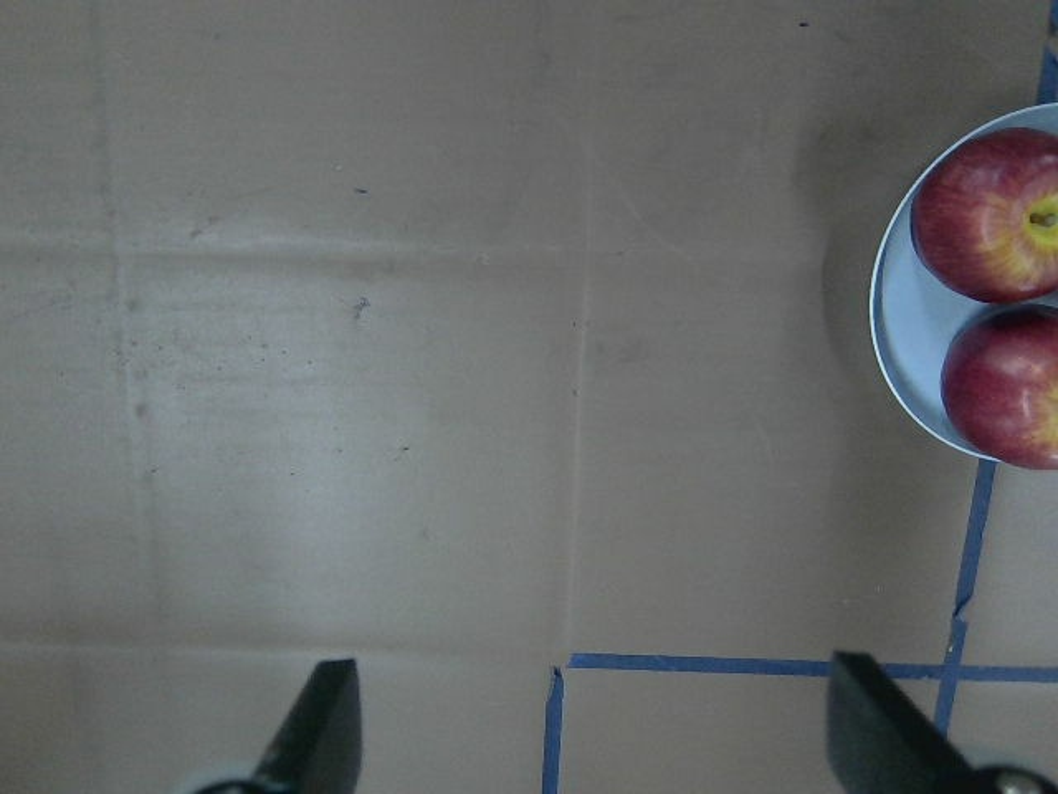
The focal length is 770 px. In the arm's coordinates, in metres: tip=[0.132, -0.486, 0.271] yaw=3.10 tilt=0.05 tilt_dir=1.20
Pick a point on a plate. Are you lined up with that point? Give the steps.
Plate: at (916, 315)
Going straight down, the gripper lands at: (561, 425)
Offset right in the image ≈ 0.189 m
Offset up in the image ≈ 0.058 m
Image right, in the arm's axes = (cos(yaw), sin(yaw)) = (cos(3.10), sin(3.10)) = (-0.999, 0.042)
Image up, in the arm's axes = (-sin(yaw), cos(yaw)) = (-0.042, -0.999)
Move = offset right * image right + offset up * image up = 0.189 * (-0.999, 0.042) + 0.058 * (-0.042, -0.999) = (-0.191, -0.050) m
Target = tip + move = (0.132, -0.486) + (-0.191, -0.050) = (-0.059, -0.536) m
Distance to move = sqrt((-0.191)^2 + (-0.050)^2) = 0.197 m
Lined up (within 0.02 m)? 0.197 >= 0.02, so no
